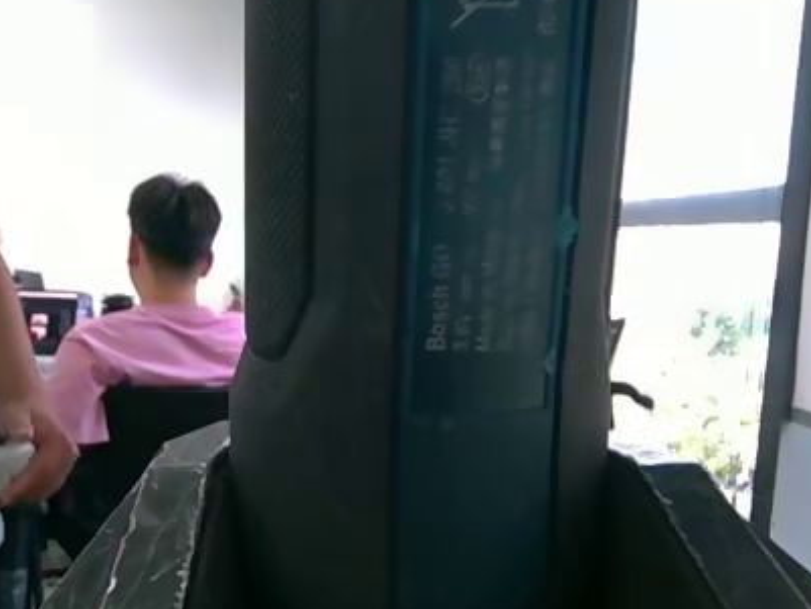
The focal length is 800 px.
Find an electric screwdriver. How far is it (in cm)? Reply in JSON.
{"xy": [439, 25], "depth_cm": 6.0}
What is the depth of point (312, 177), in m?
0.064
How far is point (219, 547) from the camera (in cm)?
7.2
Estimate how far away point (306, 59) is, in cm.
6.3
